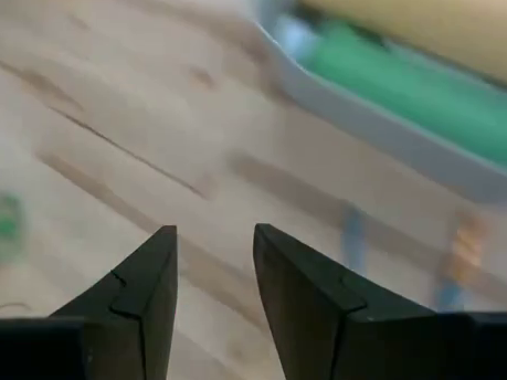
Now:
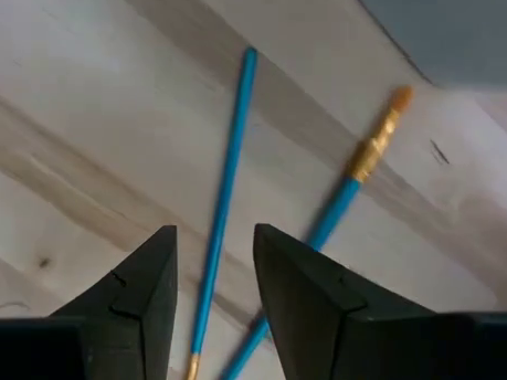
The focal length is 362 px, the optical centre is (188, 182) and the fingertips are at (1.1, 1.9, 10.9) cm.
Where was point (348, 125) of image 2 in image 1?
[432, 244]
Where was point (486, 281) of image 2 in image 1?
out of view
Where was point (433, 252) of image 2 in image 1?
out of view
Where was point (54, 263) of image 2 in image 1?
[246, 357]
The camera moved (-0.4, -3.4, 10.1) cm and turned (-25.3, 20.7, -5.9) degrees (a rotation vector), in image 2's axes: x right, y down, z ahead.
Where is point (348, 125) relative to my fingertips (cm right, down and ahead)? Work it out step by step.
Same point in image 1: (432, 244)
Lens distortion: small
Without the rotation = (432, 244) rotated by (25.3, -20.7, 5.9) degrees = (275, 98)
Shift in x = 275 - 348 = -73 px
Pixels from centre = 275 - 188 = 87 px
Depth = (focal length × move right - pixels from centre × move ahead) / shift = (362 × (-0.4) - 87 × 10.1) / (-73) = (-144.8 - 878.7) / (-73) = -1023.5 / (-73) = 14.0 cm
Right of the camera = (x - centre x) × depth / focal length = (348 - 188) × 14.0 / 362 = 6.2 cm
Down from the camera = (y - centre y) × depth / focal length = (125 - 182) × 14.0 / 362 = -2.2 cm
Offset = (right, down, depth) - fingertips = (6.2, -2.2, 14.0) - (1.1, 1.9, 10.9) = (5.1, -4.1, 3.1) cm
Would closing now pinch that exact spot? no
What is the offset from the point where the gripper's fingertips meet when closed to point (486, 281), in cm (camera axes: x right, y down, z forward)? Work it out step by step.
Same point in image 1: out of view, so can't triangulate
Depth ≈ 16.8 cm
Right of the camera ≈ 14.1 cm
Down from the camera ≈ 4.7 cm
Offset = (right, down, depth) - fingertips = (14.1, 4.7, 16.8) - (1.1, 1.9, 10.9) = (13.0, 2.8, 5.9) cm
Would closing now pinch that exact spot? no
